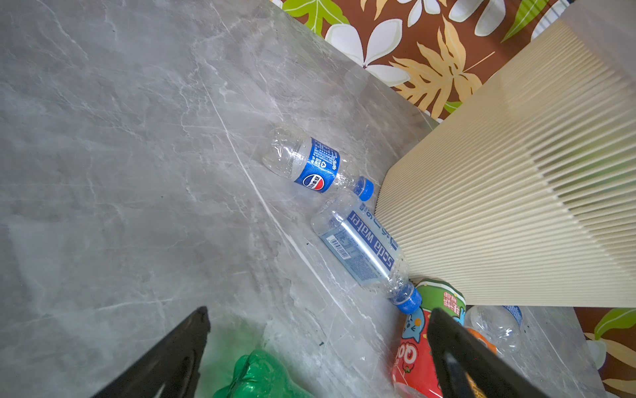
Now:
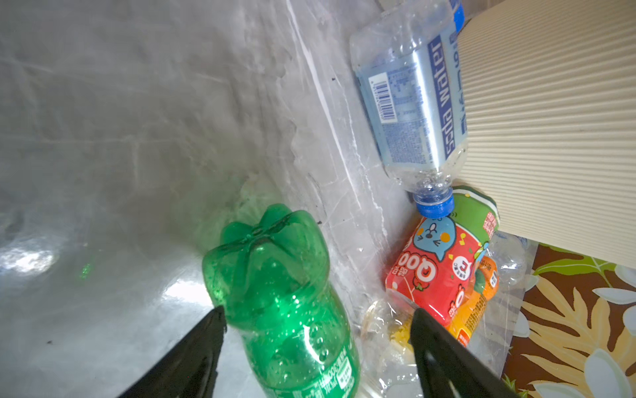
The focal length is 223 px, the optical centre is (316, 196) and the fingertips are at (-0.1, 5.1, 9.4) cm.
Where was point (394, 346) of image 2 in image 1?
out of view
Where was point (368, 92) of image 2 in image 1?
[329, 244]
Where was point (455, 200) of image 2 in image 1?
[419, 292]
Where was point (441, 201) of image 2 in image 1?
[409, 297]
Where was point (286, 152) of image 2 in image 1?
[288, 299]
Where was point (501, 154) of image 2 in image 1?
[428, 253]
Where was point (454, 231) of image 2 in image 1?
[423, 315]
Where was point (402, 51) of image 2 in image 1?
[336, 224]
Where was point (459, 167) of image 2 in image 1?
[407, 269]
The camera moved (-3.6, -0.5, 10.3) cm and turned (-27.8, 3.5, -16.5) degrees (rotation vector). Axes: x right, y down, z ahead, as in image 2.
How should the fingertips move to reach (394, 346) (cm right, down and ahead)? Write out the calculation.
Same point in image 1: out of view, so can't triangulate
Depth by eye: about 22.0 cm
Right of the camera: about 7.7 cm
Down from the camera: about 13.9 cm
Offset = (right, down, depth) - fingertips = (7.7, 13.9, 22.0) - (-0.1, 5.1, 9.4) = (7.8, 8.8, 12.6) cm
Between the fingers? no
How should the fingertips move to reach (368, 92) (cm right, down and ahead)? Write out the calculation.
Same point in image 1: (329, 244)
Lens distortion: small
Corrected for the turn = (329, 244) rotated by (27.8, -3.5, 16.5) degrees = (317, 135)
Disparity in x = 317 - 368 = -51 px
Pixels from centre = 317 - 316 = 1 px
Depth = (focal length * move right - pixels from centre * move ahead) / disparity = (223 * (-3.6) - 1 * 10.3) / (-51) = (-802.8 - 10.3) / (-51) = -813.1 / (-51) = 15.9 cm
Right of the camera: about 3.7 cm
Down from the camera: about -6.9 cm
Offset = (right, down, depth) - fingertips = (3.7, -6.9, 15.9) - (-0.1, 5.1, 9.4) = (3.8, -12.0, 6.5) cm
Between the fingers? no
